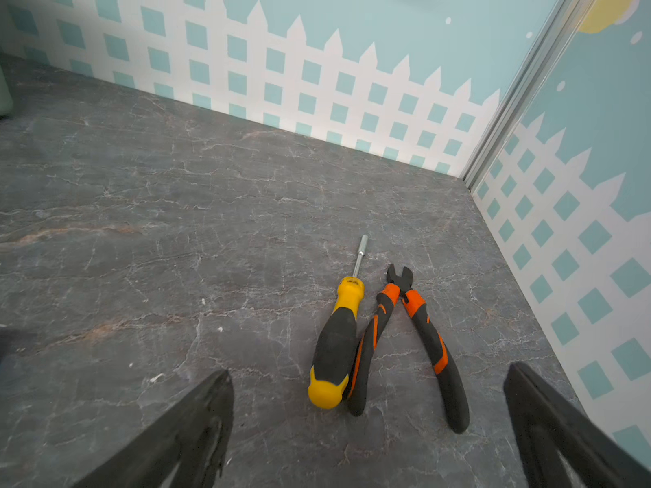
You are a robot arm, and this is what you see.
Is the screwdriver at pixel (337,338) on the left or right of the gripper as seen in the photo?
For the screwdriver at pixel (337,338), it's left.
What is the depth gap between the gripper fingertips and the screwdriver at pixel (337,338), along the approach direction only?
The screwdriver at pixel (337,338) is 0.10 m ahead.
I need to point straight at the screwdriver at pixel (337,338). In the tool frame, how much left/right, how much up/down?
Go 0.02 m to the left and 0.07 m down.
